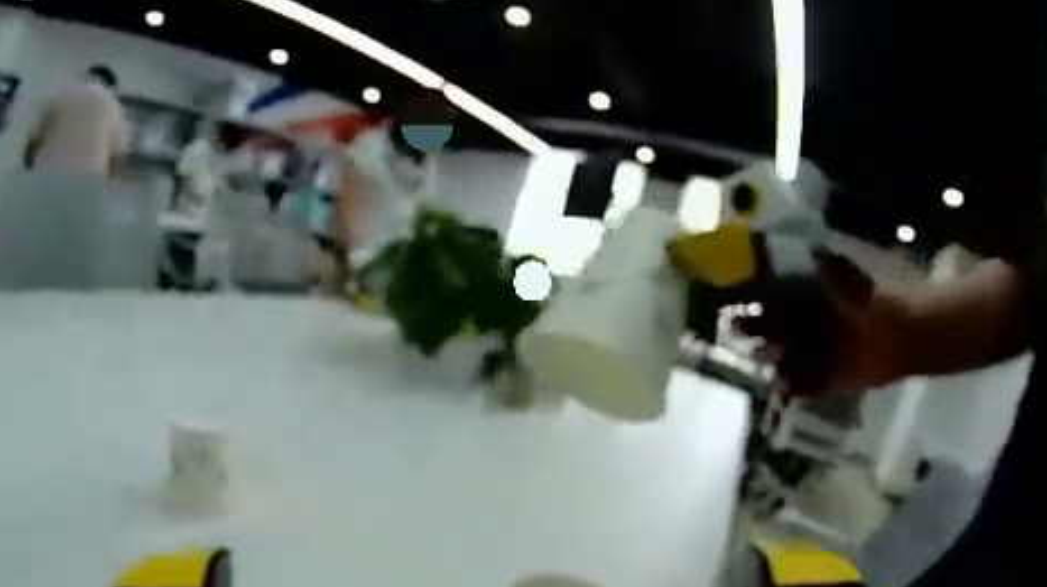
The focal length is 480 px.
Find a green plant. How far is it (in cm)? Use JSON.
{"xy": [442, 274], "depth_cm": 76.9}
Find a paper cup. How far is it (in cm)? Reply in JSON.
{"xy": [601, 346], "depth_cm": 17.7}
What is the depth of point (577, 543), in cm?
47.5
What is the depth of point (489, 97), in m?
4.685
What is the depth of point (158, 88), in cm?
355.7
